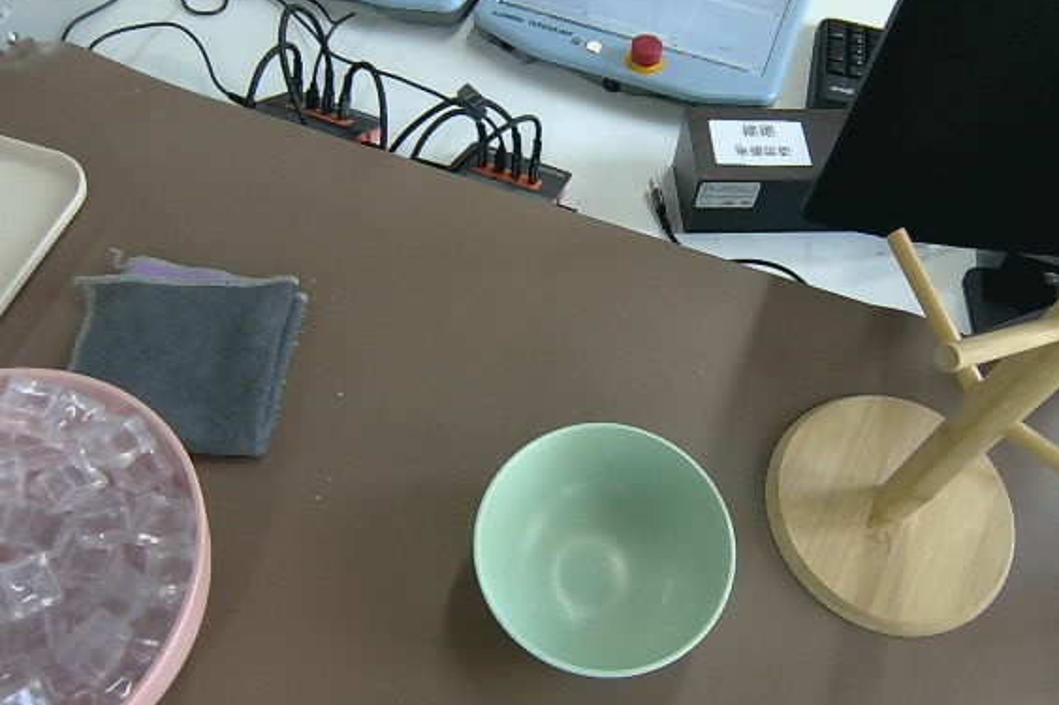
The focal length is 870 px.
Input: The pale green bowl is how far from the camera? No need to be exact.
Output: Roughly 19 inches from the viewpoint.
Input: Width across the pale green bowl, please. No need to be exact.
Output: Close to 5 inches.
